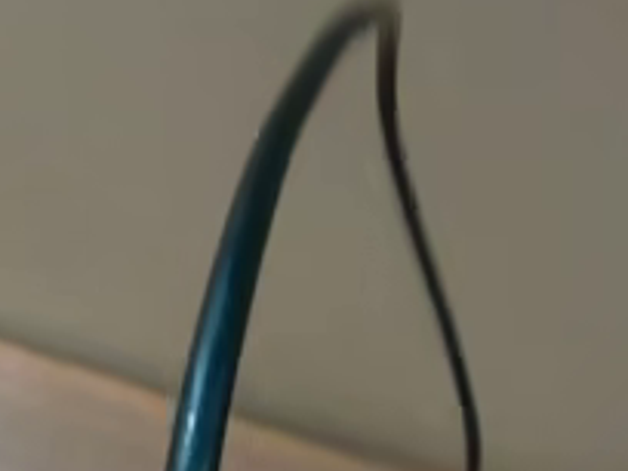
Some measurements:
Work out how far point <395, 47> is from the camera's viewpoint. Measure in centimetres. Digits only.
48.4
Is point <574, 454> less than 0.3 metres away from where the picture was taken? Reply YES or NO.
NO
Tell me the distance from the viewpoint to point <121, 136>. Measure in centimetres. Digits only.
56.9
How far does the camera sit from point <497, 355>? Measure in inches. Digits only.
23.9
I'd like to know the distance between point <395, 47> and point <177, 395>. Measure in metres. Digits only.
0.338
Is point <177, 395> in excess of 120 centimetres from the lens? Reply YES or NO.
NO
